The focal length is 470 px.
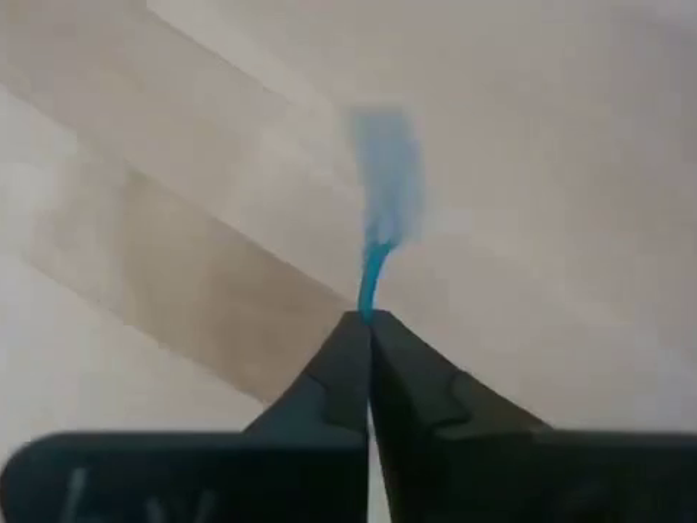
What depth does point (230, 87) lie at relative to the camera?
150mm

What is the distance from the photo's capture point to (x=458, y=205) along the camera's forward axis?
16.3 cm

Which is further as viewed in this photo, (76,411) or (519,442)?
(76,411)

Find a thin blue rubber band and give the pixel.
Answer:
(385, 175)

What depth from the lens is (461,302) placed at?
167 millimetres

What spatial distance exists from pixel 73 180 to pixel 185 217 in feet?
0.124

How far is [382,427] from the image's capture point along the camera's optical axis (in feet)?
0.262

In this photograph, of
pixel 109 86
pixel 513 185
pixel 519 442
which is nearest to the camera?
pixel 519 442

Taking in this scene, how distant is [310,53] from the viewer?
0.152 metres

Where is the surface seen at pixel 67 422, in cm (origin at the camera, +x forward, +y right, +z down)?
(15.3, -9.6, 5.5)

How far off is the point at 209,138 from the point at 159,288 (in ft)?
0.172

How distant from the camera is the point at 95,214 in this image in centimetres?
14.8

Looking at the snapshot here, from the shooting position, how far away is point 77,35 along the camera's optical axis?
0.142 meters

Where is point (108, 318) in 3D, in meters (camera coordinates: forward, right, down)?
(0.152, -0.081, 0.019)

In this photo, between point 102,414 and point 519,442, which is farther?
point 102,414

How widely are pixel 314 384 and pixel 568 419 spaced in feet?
0.455

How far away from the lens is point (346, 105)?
156mm

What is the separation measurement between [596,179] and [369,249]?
0.082m
